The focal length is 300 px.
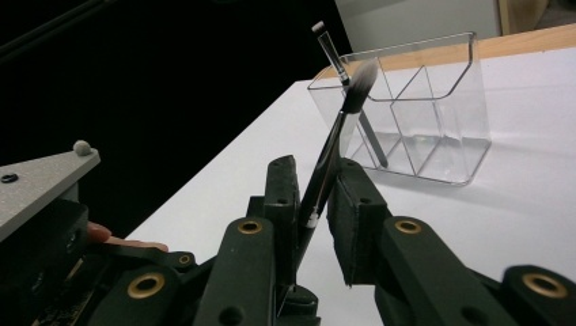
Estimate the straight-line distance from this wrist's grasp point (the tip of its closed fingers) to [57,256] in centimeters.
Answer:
10.3

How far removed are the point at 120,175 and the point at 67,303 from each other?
2.949ft

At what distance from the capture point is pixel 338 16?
143.3 centimetres

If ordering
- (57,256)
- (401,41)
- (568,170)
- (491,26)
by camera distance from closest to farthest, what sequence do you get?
1. (57,256)
2. (568,170)
3. (491,26)
4. (401,41)

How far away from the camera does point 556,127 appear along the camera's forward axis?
235 millimetres

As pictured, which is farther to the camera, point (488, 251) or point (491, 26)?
point (491, 26)

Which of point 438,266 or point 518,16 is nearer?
point 438,266

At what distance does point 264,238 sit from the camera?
6.8cm

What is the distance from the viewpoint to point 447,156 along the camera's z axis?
226 mm

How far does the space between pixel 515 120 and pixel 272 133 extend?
1.054ft

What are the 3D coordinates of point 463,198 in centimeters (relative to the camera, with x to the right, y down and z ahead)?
(13.7, 2.8, 22.8)

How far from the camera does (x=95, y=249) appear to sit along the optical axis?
14.1 centimetres

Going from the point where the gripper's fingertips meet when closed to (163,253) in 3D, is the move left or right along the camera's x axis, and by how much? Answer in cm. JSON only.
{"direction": "left", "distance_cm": 7.1}

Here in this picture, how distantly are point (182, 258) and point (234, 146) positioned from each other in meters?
0.395

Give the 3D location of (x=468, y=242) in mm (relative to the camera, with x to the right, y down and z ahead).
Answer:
(124, 55, 202)

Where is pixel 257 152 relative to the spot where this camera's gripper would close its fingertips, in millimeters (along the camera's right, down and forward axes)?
(-56, -22, 349)

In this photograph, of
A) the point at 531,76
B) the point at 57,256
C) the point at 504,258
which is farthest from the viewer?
the point at 531,76

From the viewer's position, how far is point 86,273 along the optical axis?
130mm

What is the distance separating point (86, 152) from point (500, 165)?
10.91 inches

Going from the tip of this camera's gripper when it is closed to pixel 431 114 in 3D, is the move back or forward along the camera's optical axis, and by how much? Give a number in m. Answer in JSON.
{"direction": "forward", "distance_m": 0.095}

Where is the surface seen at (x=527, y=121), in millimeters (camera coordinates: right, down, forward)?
(208, -36, 254)

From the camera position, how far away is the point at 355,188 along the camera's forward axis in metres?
0.085

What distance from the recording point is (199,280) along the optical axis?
0.068 metres

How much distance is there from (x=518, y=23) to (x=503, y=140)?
1.413 metres

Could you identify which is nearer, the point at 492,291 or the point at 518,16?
the point at 492,291

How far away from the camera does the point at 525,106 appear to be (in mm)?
267

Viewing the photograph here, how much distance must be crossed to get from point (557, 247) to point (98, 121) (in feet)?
3.255
